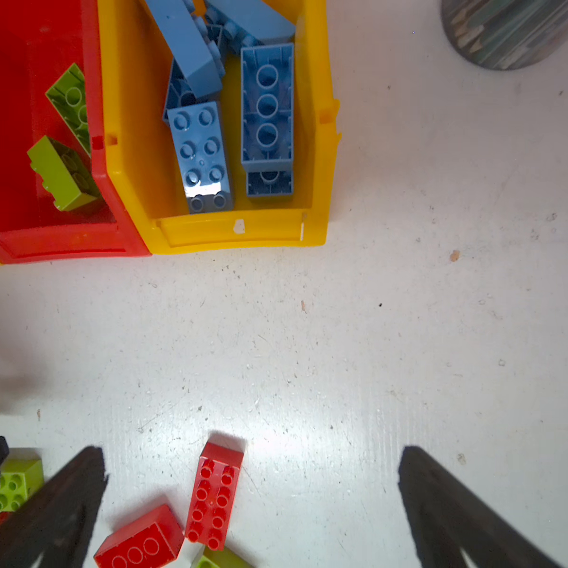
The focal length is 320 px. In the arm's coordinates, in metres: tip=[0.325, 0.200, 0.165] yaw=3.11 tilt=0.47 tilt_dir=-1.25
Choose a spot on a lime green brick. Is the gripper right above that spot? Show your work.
Lime green brick: at (21, 480)
Going straight down, the gripper lands at: (281, 347)
Gap right in the image ≈ -0.212 m
Gap up in the image ≈ -0.106 m
Image right, in the arm's axes = (cos(yaw), sin(yaw)) = (cos(3.11), sin(3.11)) = (-1.000, 0.032)
Image up, in the arm's axes = (-sin(yaw), cos(yaw)) = (-0.032, -1.000)
Move = gap right × image right + gap up × image up = -0.212 × (-1.000, 0.032) + (-0.106) × (-0.032, -1.000) = (0.215, 0.099) m
Target = tip + move = (0.325, 0.200) + (0.215, 0.099) = (0.540, 0.299) m
Distance to move = √(0.215² + 0.099²) = 0.237 m
Lined up (within 0.02 m)? 0.237 ≥ 0.02, so no
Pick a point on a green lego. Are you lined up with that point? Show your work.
Green lego: at (68, 182)
Going straight down, the gripper lands at: (281, 347)
Gap right in the image ≈ -0.148 m
Gap up in the image ≈ 0.114 m
Image right, in the arm's axes = (cos(yaw), sin(yaw)) = (cos(3.11), sin(3.11)) = (-1.000, 0.032)
Image up, in the arm's axes = (-sin(yaw), cos(yaw)) = (-0.032, -1.000)
Move = gap right × image right + gap up × image up = -0.148 × (-1.000, 0.032) + 0.114 × (-0.032, -1.000) = (0.144, -0.119) m
Target = tip + move = (0.325, 0.200) + (0.144, -0.119) = (0.469, 0.081) m
Distance to move = √(0.144² + (-0.119)²) = 0.187 m
Lined up (within 0.02 m)? 0.187 ≥ 0.02, so no
